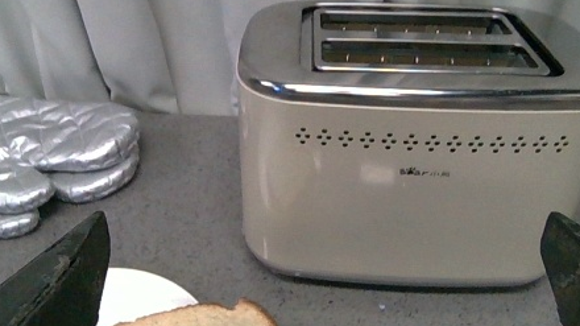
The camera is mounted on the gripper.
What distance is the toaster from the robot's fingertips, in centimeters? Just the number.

23.6

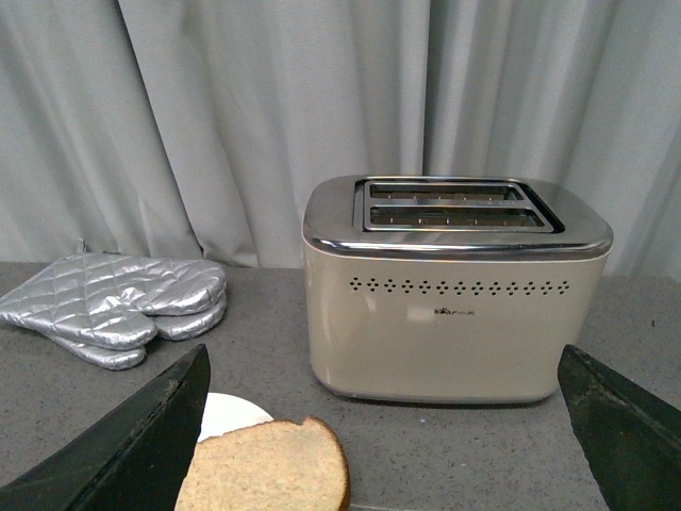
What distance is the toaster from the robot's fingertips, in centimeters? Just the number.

23.7

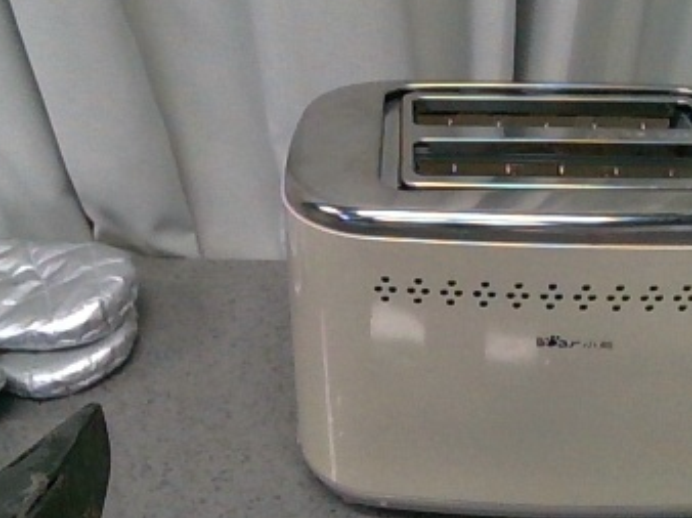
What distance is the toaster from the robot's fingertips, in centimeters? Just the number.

23.8

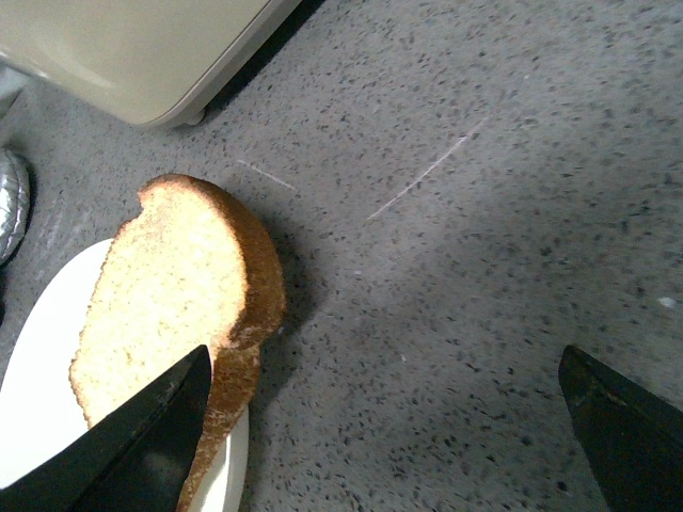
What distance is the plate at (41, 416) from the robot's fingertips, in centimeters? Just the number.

24.0

